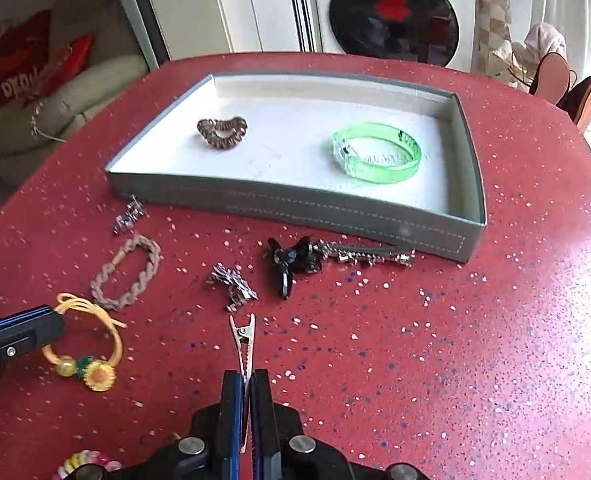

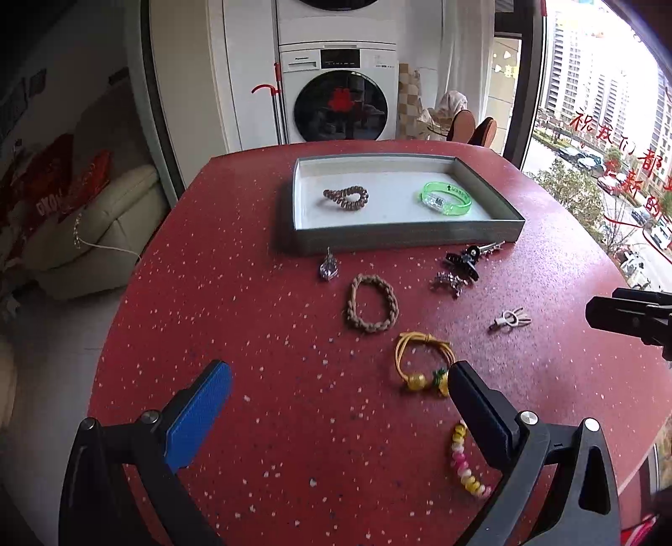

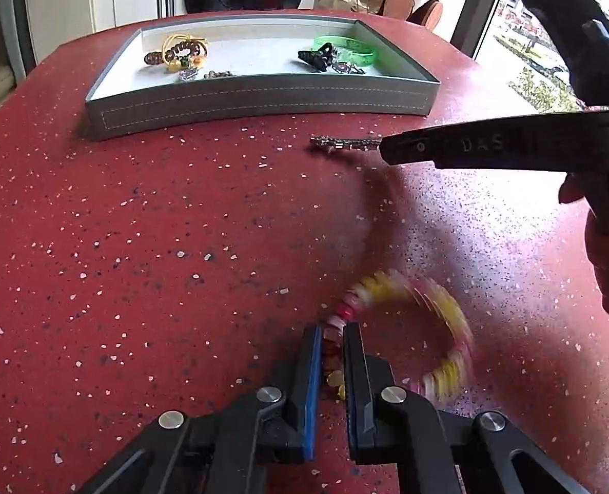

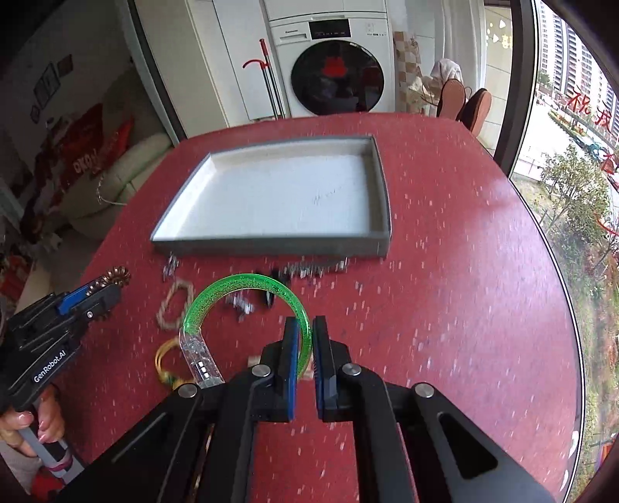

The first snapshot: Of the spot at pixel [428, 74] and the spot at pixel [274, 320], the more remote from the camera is the spot at pixel [428, 74].
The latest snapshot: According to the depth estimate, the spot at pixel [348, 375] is 0.070 metres from the camera.
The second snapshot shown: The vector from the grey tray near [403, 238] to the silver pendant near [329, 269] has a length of 0.088 metres.
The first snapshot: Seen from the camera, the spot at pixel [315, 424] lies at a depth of 0.142 metres.
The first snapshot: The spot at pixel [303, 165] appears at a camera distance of 0.271 metres.
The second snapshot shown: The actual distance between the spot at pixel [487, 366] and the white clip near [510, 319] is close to 0.059 metres.
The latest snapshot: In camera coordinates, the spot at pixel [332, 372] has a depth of 0.073 metres.
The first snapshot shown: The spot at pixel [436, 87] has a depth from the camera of 0.395 metres.
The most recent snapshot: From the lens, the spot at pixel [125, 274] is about 0.178 metres away.
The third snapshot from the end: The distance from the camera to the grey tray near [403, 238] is 0.270 metres.
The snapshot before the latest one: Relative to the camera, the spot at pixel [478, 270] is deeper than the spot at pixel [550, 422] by 0.054 metres.
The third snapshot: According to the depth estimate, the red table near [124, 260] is 0.145 metres from the camera.
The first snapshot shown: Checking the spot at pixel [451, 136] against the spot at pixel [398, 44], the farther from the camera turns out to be the spot at pixel [398, 44].
